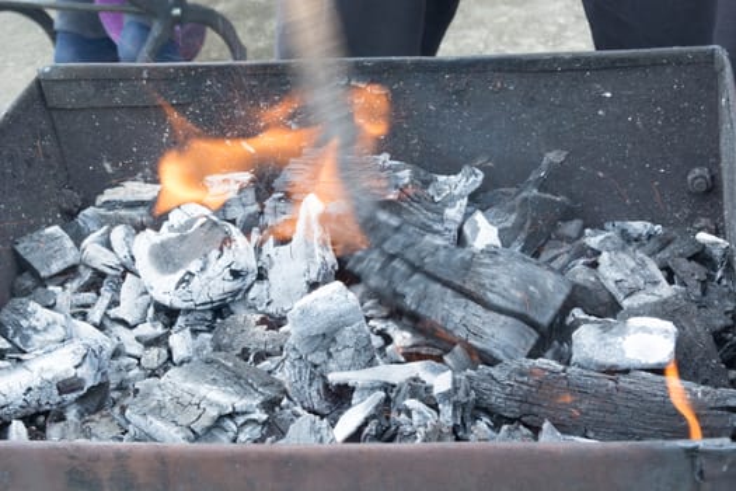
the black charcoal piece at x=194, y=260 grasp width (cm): 7
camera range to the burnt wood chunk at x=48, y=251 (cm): 88
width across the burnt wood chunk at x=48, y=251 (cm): 3
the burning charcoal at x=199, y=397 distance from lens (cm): 76
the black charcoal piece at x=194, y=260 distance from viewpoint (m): 0.85
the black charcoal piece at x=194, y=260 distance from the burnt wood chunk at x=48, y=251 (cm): 9
